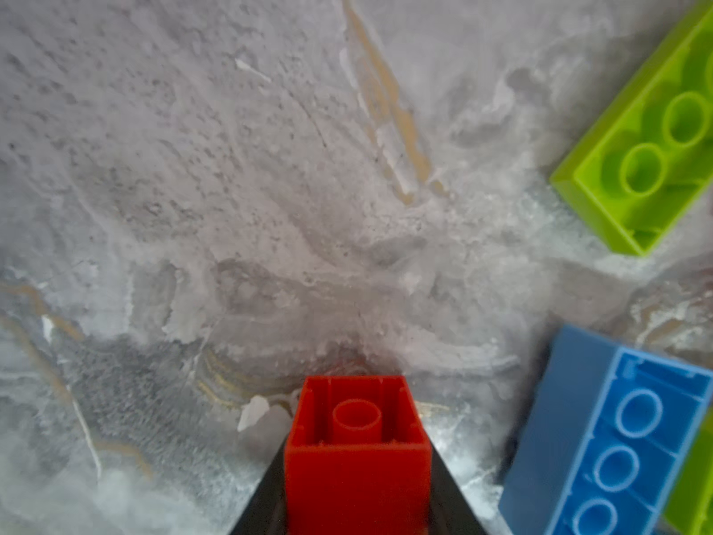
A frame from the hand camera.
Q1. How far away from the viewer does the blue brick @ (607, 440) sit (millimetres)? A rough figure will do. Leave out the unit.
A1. 85

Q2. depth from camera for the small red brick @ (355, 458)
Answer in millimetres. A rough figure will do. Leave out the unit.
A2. 64

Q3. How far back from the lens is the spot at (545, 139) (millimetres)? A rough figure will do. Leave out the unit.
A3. 91

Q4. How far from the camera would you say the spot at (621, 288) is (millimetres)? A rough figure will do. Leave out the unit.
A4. 100

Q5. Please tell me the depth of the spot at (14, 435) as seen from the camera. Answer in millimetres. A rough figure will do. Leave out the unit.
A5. 87

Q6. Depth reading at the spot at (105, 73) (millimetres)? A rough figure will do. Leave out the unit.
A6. 78

